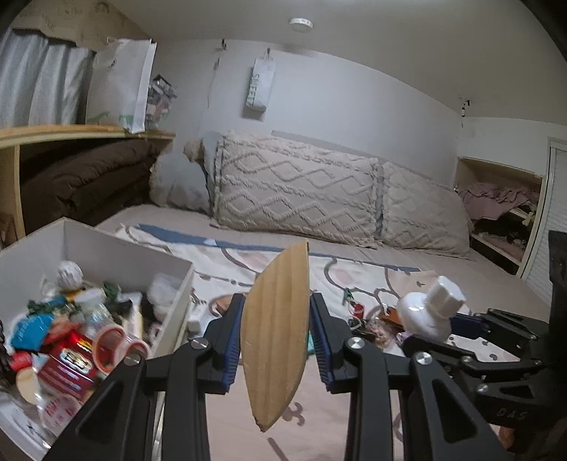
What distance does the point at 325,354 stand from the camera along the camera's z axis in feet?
0.25

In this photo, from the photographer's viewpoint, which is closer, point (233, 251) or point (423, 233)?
point (233, 251)

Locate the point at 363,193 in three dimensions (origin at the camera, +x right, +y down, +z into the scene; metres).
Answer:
(0.340, -0.159, 0.921)

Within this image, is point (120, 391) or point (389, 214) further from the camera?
point (389, 214)

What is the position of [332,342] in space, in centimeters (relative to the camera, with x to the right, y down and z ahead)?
(1.9, 4.3, 8.1)

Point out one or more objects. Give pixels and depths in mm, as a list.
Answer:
- white rectangular box (129, 244): 282 mm

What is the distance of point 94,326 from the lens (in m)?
0.19

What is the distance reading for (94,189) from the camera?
0.47 meters

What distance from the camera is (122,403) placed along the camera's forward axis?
41mm

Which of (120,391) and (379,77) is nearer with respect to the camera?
(120,391)

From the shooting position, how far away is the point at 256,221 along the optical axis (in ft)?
2.72

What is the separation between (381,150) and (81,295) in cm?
153.7

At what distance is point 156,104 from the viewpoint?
760mm

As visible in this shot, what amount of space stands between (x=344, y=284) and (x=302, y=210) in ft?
1.29

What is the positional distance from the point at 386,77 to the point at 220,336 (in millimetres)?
1637

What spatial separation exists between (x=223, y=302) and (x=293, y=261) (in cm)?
31.2

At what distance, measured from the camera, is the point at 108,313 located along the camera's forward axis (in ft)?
0.69

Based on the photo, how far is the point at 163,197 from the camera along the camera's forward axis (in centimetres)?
82.5
